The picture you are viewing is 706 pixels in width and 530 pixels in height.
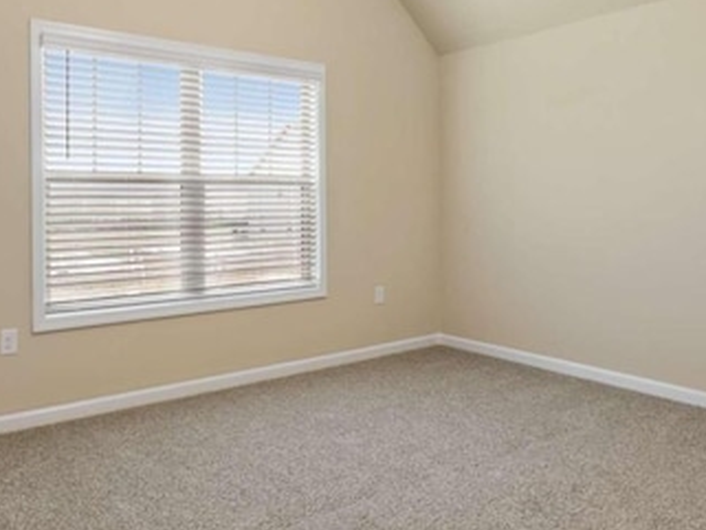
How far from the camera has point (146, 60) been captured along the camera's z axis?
3.63 meters

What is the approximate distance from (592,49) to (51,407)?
379 centimetres

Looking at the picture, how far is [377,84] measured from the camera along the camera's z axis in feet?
15.6

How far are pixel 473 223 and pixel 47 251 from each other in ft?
9.83

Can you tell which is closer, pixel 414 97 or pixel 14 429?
pixel 14 429

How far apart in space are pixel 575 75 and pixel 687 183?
983 mm

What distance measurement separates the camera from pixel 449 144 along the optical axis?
16.9 feet

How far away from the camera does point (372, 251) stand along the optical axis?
4845mm

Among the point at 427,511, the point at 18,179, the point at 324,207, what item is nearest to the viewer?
the point at 427,511

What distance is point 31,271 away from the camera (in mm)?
3305

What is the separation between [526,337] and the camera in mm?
4783

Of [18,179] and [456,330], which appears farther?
[456,330]

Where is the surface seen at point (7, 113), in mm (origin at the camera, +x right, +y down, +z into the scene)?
(-1723, -755, 3158)

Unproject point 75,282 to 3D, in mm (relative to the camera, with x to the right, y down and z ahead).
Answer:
(-1493, 91, 3523)

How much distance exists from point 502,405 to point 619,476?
0.96m

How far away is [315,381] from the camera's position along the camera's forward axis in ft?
14.1

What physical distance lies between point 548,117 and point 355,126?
1299 millimetres

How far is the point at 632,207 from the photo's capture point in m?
4.16

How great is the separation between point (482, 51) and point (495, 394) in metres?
2.43

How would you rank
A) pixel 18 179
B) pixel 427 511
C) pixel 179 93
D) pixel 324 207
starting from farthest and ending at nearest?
pixel 324 207 → pixel 179 93 → pixel 18 179 → pixel 427 511

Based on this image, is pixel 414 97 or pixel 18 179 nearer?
pixel 18 179

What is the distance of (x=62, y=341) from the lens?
346 cm

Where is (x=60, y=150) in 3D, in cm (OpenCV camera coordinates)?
(-155, -60, 339)
